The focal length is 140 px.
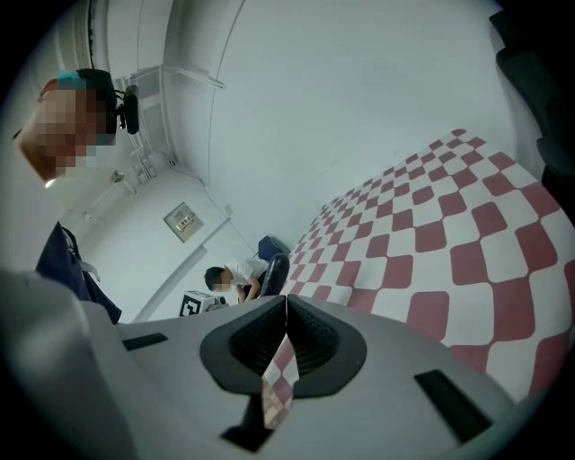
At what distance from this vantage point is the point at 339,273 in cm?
38.1

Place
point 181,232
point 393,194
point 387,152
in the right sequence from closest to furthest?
1. point 393,194
2. point 387,152
3. point 181,232

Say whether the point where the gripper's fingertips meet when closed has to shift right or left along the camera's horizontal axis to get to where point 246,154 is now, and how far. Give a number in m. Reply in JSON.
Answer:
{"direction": "left", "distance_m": 0.374}

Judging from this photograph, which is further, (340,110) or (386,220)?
(340,110)

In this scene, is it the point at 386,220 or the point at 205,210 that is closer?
the point at 386,220

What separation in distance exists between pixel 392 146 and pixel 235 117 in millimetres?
1126

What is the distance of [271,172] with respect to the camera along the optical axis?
112.4 centimetres

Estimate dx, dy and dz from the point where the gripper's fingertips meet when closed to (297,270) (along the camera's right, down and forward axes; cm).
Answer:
(4.9, 13.8, 48.6)

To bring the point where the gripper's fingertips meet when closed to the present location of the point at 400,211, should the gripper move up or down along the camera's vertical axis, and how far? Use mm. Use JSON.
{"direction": "up", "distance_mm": 105}

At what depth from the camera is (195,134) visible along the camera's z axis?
1.28m

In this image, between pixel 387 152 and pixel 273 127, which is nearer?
pixel 387 152

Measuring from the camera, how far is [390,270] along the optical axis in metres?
0.25

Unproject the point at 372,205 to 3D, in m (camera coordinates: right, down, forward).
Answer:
(0.349, -0.096, 0.509)

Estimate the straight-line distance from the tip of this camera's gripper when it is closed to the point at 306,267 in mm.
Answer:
470

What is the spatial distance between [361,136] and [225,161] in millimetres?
1345

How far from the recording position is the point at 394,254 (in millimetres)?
272

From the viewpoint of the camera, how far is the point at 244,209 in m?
1.85

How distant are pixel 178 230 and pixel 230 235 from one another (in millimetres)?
857

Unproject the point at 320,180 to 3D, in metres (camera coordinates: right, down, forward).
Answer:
(0.226, -0.343, 0.923)

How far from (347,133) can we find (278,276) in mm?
778

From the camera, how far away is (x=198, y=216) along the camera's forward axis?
200.6 cm

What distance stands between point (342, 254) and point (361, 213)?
21.9 centimetres

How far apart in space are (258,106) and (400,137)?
88.8cm

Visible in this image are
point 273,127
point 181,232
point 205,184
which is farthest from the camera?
point 205,184

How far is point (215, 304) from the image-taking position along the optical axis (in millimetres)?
269

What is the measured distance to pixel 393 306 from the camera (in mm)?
191

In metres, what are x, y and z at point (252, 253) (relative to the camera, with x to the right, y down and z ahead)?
(-0.632, 0.443, 2.289)
